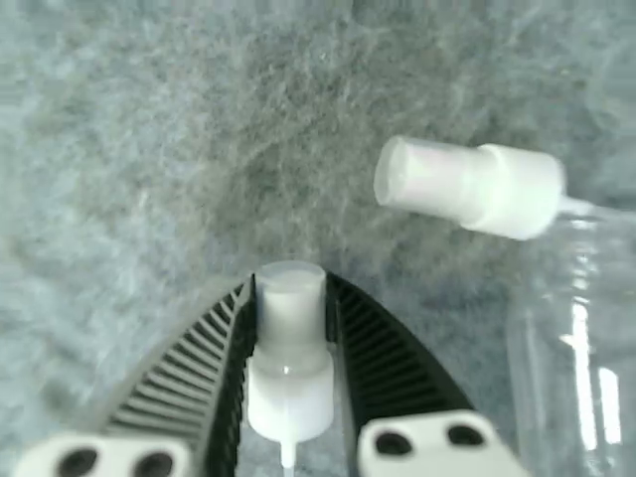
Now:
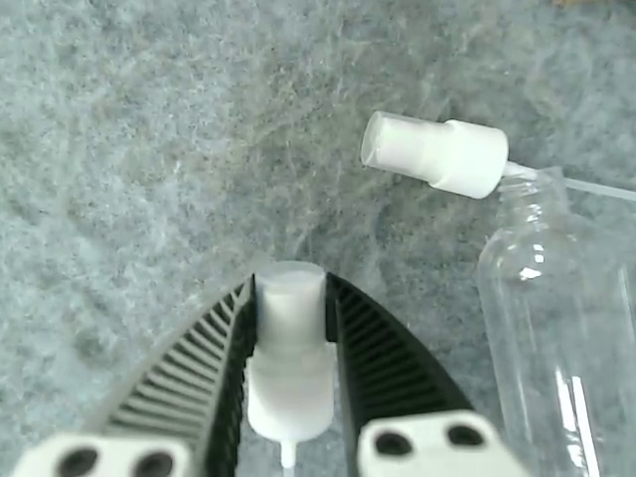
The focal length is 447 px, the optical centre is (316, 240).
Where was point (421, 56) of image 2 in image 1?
[455, 51]
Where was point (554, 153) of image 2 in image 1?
[612, 180]
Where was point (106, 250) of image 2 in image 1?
[65, 294]
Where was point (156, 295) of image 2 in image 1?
[130, 346]
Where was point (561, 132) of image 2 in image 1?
[627, 155]
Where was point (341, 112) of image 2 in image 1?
[348, 126]
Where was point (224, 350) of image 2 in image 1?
on the gripper
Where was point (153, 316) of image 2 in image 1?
[129, 369]
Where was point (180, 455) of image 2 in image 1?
on the gripper
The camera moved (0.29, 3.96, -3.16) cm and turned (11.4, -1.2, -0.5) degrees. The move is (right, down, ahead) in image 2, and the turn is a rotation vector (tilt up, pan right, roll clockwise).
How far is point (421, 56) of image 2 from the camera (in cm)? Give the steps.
In image 1: (455, 51)
Lens distortion: small
Without the rotation = (455, 51) rotated by (-11.4, 1.2, 0.5) degrees = (458, 149)
Shift in y = 149 − 56 = 93 px
Pixels from centre = 149 − 240 = -91 px
Depth = (focal length × move down − pixels from centre × move ahead) / shift = (447 × 3.96 − (-91) × (-3.16)) / 93 = (1770.12 − 287.56) / 93 = 1482.56 / 93 = 15.9 cm
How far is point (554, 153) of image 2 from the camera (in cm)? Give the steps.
In image 1: (612, 180)
Lens distortion: small
Without the rotation = (612, 180) rotated by (-11.4, 1.2, 0.5) degrees = (624, 272)
Shift in y = 272 − 153 = 119 px
Pixels from centre = 272 − 240 = 32 px
Depth = (focal length × move down − pixels from centre × move ahead) / shift = (447 × 3.96 − 32 × (-3.16)) / 119 = (1770.12 − (-101.12)) / 119 = 1871.24 / 119 = 15.7 cm
